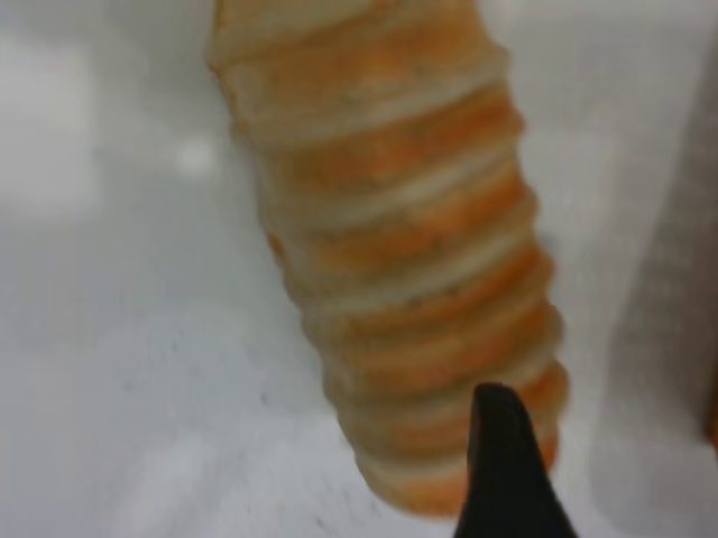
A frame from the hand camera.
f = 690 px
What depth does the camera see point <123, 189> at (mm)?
133 millimetres

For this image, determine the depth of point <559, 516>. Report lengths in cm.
8.7 centimetres

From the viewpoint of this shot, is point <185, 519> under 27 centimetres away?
Yes

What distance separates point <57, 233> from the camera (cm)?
13.1 centimetres

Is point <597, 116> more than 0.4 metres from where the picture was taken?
No

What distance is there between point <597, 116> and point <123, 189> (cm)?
10.3 centimetres

